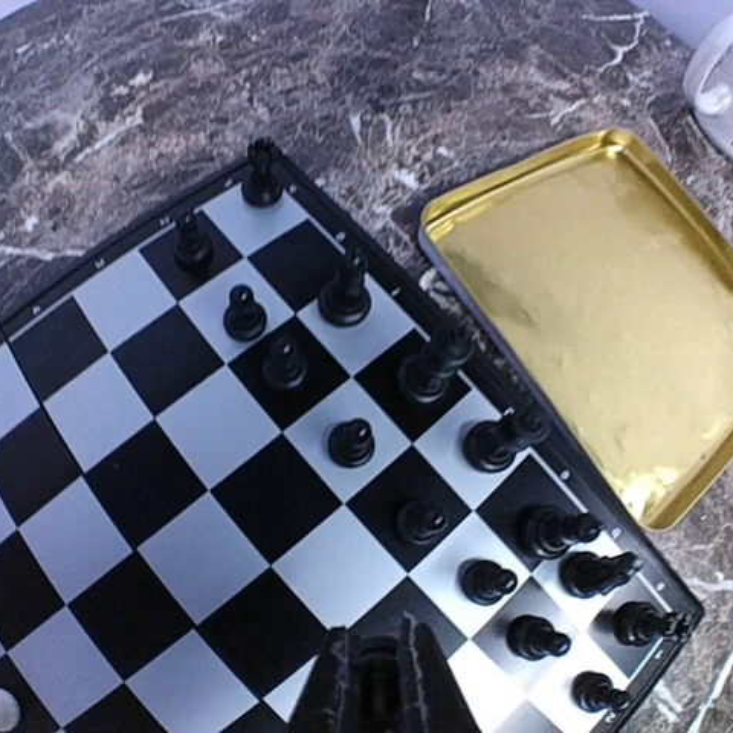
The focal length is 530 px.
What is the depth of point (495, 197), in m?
0.245
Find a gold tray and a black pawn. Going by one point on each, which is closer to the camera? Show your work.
Gold tray: at (597, 274), depth: about 23.8 cm
Black pawn: at (245, 319), depth: about 17.9 cm
Comparison: 17.9 < 23.8
Answer: black pawn
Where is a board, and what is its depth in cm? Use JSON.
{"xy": [142, 526], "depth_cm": 15.5}
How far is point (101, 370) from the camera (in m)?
0.172
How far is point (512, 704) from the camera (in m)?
0.150
